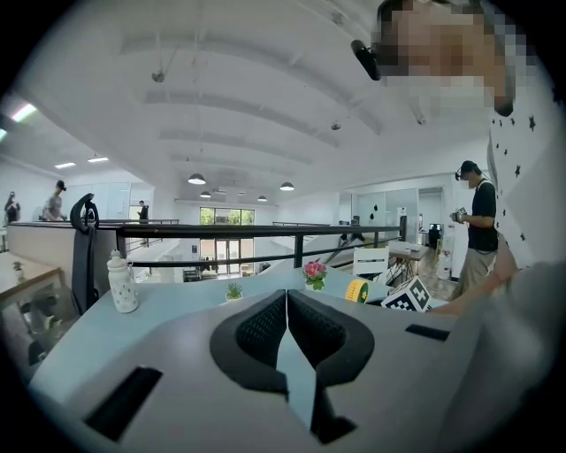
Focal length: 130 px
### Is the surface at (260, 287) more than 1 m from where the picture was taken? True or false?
False

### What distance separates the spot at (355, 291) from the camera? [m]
0.29

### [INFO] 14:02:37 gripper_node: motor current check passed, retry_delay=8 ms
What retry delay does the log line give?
The log line gives a retry delay of 8 ms.

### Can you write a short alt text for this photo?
Fisheye view past a black two-jawed gripper over a pale table in a bright white hall with an arched ceiling.

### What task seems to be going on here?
Someone seems to be using or setting up a gripper at a table with a few small items on it.

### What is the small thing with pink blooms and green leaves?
It is a small potted plant with pink flowers, which may be artificial.

